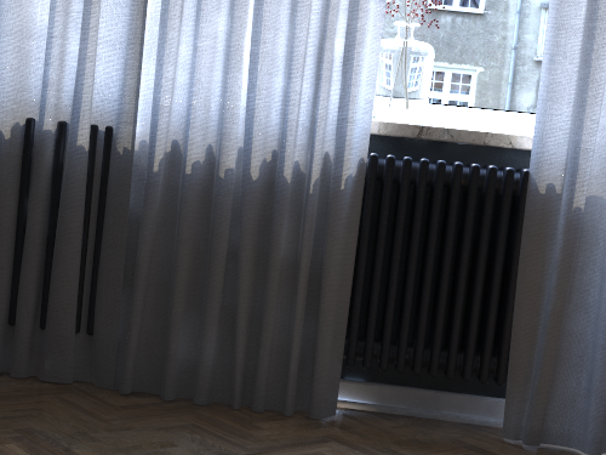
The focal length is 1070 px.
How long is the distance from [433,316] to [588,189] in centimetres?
55

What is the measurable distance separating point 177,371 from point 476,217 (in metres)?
0.95

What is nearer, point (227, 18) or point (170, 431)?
point (170, 431)

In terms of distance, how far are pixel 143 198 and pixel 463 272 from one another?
0.90m

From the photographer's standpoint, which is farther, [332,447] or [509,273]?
[509,273]

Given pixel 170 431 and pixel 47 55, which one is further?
pixel 47 55

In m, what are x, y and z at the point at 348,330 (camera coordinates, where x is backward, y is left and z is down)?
(-3.16, -0.13, 0.30)

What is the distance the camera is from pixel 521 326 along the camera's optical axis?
296 cm

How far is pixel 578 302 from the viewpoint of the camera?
2950 mm

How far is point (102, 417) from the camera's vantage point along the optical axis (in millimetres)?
2733

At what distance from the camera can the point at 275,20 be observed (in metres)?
2.91

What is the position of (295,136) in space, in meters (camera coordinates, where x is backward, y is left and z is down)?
(-2.91, 0.02, -0.25)

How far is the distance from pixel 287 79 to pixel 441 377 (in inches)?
38.6

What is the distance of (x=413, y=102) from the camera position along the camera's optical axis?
3079 mm

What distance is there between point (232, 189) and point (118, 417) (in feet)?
2.24

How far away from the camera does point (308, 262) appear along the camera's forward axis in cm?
293

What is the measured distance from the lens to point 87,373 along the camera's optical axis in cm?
307

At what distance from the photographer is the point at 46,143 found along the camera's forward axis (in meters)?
2.98

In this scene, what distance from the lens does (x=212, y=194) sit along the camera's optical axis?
2967mm

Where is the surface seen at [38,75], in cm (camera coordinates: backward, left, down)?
(-301, 75, -43)

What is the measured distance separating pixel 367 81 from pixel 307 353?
0.77 metres
